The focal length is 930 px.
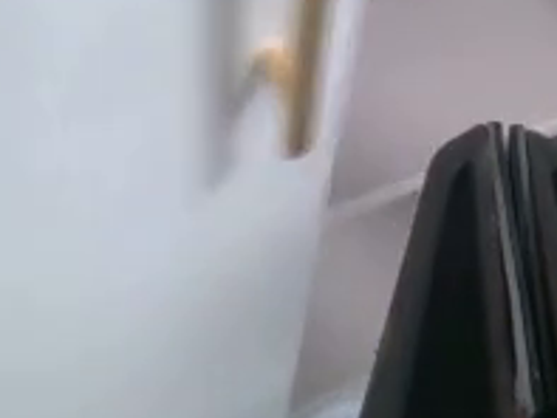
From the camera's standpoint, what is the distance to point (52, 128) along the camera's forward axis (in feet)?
0.979

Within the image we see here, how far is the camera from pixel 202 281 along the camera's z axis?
440 millimetres

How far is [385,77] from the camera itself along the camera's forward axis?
22.83 inches

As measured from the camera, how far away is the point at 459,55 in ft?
1.964

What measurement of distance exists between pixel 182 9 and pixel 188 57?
0.072 feet

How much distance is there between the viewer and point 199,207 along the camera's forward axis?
1.255 ft

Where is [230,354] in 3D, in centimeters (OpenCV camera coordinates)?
(-2.5, 8.4, 54.7)

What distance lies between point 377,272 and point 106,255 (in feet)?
1.520

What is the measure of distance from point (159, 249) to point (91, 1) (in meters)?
0.150

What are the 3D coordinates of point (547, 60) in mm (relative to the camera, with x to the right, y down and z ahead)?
(181, -100, 601)

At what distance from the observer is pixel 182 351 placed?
0.500m

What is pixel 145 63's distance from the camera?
29.6 centimetres

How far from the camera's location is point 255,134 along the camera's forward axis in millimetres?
362

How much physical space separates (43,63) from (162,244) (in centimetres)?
13.1

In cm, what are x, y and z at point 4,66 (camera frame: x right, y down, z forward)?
(-7.3, -3.9, 26.9)

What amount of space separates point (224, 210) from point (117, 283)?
53 mm

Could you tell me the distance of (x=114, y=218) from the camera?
0.356m

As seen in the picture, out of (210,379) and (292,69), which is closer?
(292,69)

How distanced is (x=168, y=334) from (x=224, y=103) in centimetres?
17.5
